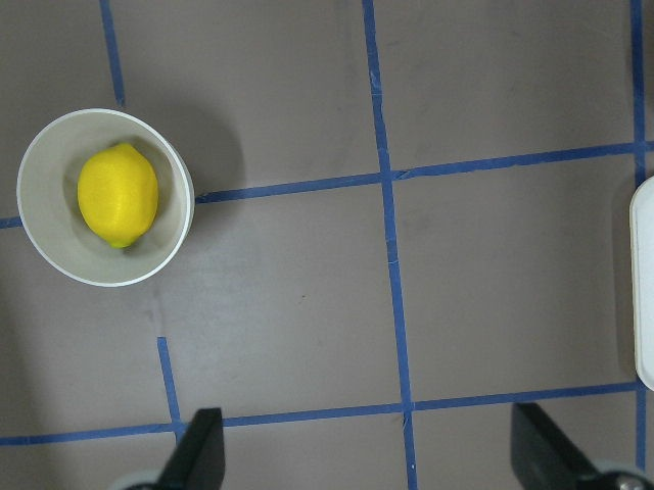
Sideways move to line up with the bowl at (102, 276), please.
left: 21.5 centimeters
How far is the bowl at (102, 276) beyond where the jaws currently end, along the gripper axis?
26.5 centimeters
